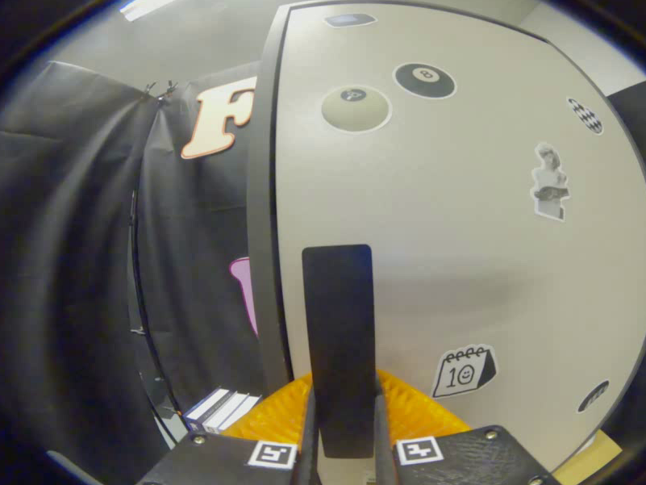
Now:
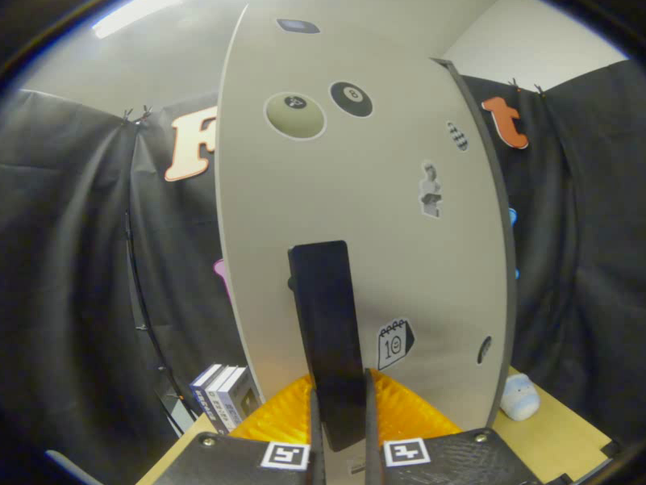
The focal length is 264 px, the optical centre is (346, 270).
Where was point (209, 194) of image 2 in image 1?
[234, 178]
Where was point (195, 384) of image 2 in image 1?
[196, 412]
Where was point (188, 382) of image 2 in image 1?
[188, 403]
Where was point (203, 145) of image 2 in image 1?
[231, 119]
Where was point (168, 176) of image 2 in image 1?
[185, 153]
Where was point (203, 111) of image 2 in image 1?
[235, 83]
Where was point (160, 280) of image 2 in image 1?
[163, 277]
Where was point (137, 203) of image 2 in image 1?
[147, 185]
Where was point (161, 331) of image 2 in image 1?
[161, 337]
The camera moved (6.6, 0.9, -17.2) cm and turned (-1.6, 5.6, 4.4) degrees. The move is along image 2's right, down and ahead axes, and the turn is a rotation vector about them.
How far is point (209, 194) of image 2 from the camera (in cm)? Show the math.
In image 1: (234, 178)
Lens distortion: too large to triangulate
Depth by eye ≈ 71.5 cm
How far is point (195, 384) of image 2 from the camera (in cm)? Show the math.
In image 1: (196, 412)
Lens distortion: too large to triangulate
Depth by eye ≈ 50.0 cm
